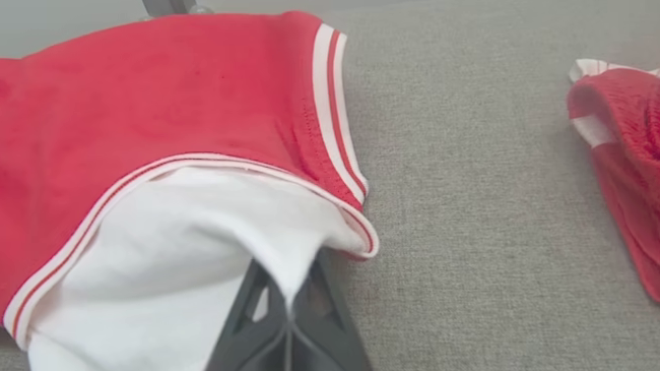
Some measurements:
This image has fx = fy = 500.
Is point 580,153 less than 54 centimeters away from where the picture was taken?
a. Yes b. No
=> a
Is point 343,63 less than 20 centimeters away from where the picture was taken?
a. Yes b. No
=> b
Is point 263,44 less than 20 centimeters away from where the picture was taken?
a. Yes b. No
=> b
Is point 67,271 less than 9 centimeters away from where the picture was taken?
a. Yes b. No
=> b
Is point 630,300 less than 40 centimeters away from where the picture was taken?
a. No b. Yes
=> b
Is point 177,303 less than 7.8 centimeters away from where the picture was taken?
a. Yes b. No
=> b
